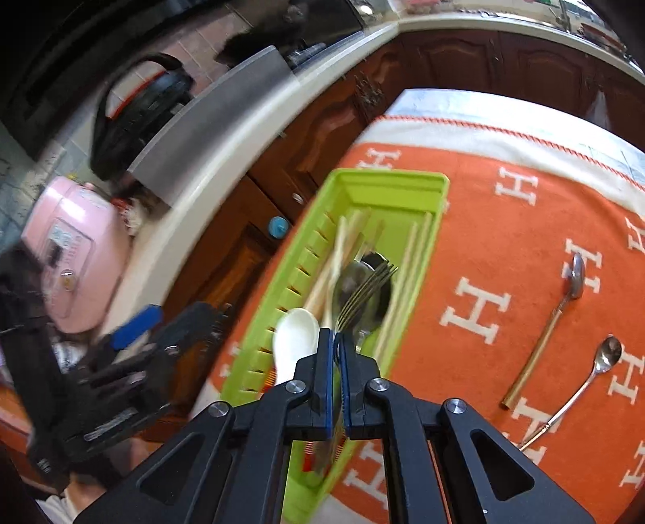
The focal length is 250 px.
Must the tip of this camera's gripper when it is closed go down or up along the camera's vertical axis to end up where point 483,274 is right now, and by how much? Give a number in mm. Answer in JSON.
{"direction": "up", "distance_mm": 39}

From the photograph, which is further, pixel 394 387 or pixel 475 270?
pixel 475 270

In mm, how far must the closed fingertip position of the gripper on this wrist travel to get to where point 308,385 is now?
49

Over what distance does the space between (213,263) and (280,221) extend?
0.14m

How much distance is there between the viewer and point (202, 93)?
253 millimetres

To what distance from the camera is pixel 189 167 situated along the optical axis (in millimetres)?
288

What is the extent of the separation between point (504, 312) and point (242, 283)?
371 millimetres

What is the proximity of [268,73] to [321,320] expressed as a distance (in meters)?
0.43

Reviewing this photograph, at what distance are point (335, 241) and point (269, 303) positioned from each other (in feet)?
0.31

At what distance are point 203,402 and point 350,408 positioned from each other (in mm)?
255

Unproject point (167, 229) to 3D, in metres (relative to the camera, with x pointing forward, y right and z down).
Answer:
(0.261, -0.211, -0.061)

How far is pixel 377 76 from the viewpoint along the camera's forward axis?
1.690ft

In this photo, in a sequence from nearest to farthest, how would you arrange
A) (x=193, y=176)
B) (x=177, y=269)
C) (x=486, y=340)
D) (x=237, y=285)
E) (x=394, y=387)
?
(x=394, y=387), (x=486, y=340), (x=177, y=269), (x=193, y=176), (x=237, y=285)

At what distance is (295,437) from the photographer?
6.7 cm

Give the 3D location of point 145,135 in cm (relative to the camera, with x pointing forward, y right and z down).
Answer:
(30.4, -35.0, -26.4)

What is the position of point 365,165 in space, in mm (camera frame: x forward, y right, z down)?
(297, 41, -145)

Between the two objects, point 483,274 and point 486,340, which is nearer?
point 486,340

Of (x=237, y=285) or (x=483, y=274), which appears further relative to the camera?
(x=237, y=285)

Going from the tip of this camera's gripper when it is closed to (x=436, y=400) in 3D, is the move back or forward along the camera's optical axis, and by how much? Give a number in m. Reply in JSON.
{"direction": "forward", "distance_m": 0.027}

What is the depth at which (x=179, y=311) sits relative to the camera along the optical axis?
0.999ft

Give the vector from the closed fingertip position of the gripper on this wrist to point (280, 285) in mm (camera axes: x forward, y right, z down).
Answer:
(84, -47, -30)

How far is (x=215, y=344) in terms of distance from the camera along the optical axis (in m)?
0.36

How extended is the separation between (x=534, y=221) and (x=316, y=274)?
0.22 metres

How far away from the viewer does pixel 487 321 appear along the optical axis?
0.16 metres

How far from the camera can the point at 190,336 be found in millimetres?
115

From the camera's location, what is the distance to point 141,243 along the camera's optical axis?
0.31 metres

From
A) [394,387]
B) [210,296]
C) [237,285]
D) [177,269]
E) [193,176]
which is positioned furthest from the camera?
[237,285]
